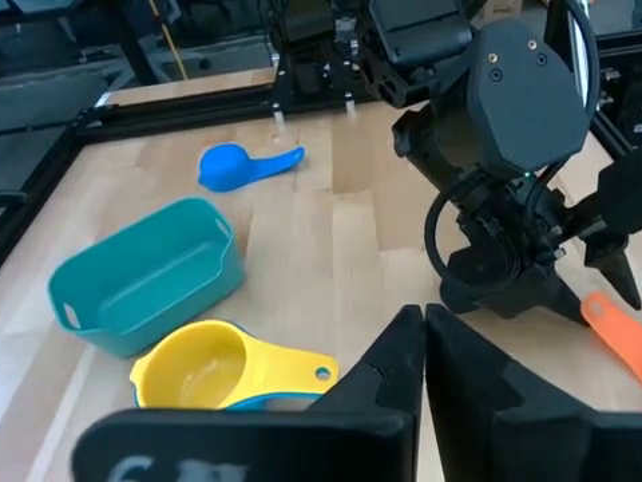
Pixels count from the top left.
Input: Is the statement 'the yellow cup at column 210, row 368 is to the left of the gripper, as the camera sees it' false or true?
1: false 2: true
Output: 2
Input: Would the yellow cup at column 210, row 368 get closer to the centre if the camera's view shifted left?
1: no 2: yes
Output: 2
